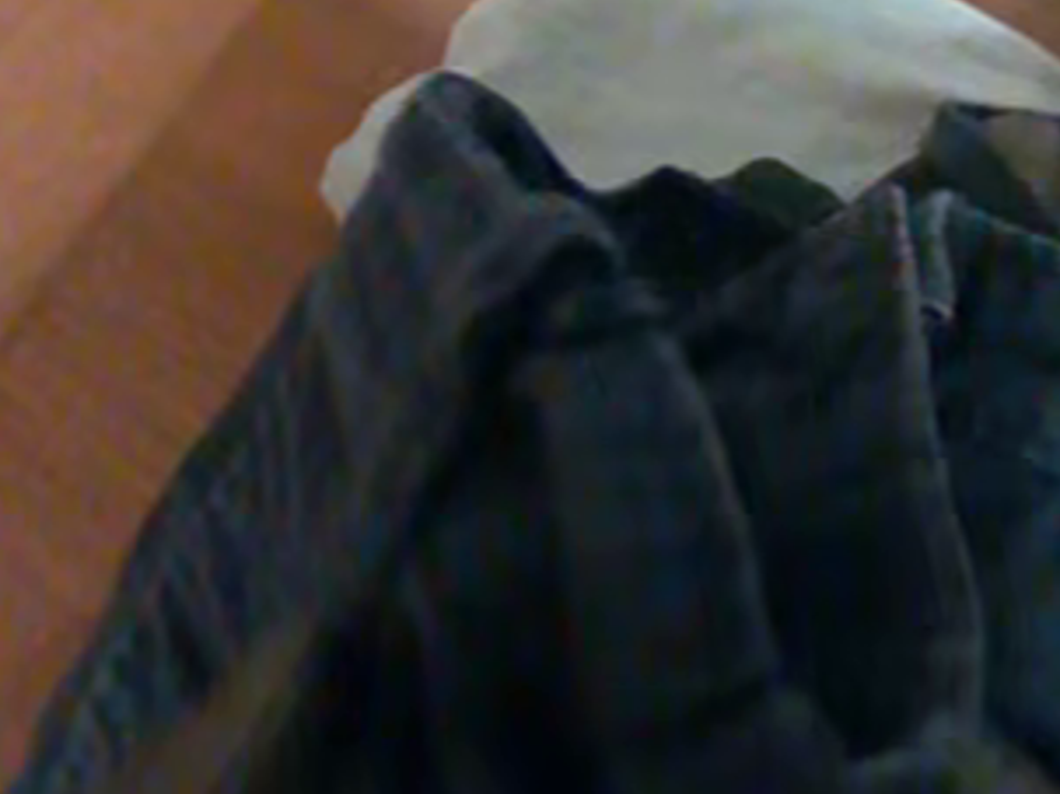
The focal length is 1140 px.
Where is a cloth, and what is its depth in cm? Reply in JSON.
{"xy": [718, 40], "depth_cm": 31.9}
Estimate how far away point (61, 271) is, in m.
0.393
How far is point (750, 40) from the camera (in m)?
0.315
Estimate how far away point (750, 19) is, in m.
0.320
